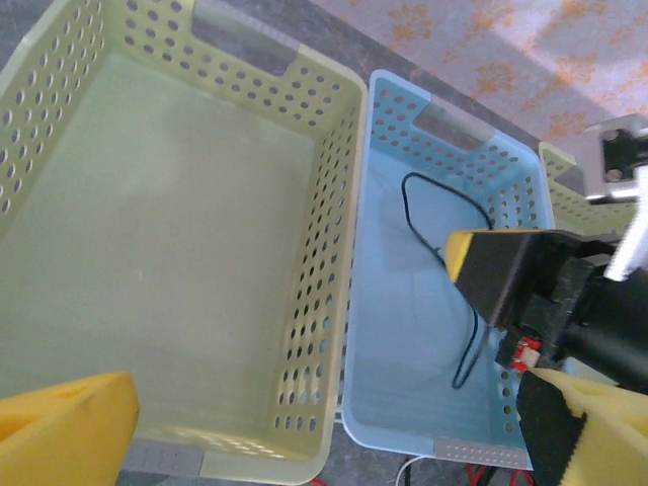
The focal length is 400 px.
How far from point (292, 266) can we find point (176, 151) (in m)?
0.131

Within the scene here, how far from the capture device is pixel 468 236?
0.800 feet

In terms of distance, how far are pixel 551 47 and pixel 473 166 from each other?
206 millimetres

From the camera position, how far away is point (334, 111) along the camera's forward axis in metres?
0.351

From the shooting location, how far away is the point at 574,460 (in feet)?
0.240

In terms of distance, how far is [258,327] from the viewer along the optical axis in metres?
0.297

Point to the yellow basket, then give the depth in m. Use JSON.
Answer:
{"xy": [152, 253], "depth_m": 0.281}

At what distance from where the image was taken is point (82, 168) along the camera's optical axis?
0.280 m

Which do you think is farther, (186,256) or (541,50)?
(541,50)

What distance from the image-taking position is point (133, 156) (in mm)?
300

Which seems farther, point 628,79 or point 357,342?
point 628,79

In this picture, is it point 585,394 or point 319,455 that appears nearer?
point 585,394

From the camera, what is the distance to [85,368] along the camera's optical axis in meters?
0.240

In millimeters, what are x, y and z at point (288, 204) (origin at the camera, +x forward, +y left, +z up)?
(348, 27, 35)

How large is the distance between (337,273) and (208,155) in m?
0.157

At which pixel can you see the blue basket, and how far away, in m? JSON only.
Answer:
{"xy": [391, 120], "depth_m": 0.385}

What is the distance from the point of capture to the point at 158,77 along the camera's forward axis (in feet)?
1.095

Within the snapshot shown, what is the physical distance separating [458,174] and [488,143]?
0.173 feet

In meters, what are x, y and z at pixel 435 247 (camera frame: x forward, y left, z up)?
(0.409, -0.120, -0.004)
